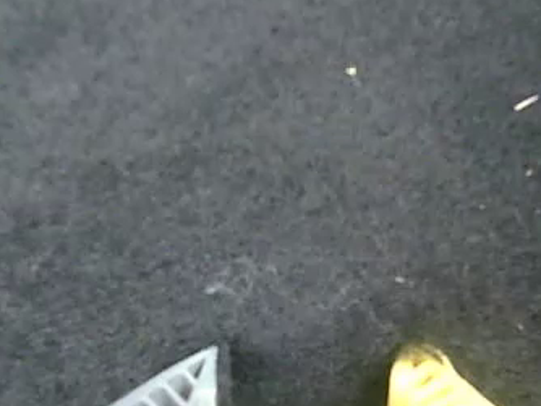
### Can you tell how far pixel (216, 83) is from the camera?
99 mm

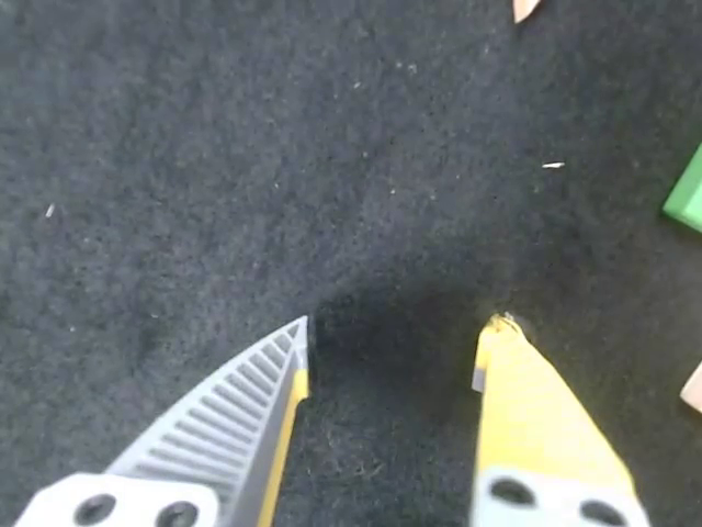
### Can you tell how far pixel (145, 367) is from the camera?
134 mm

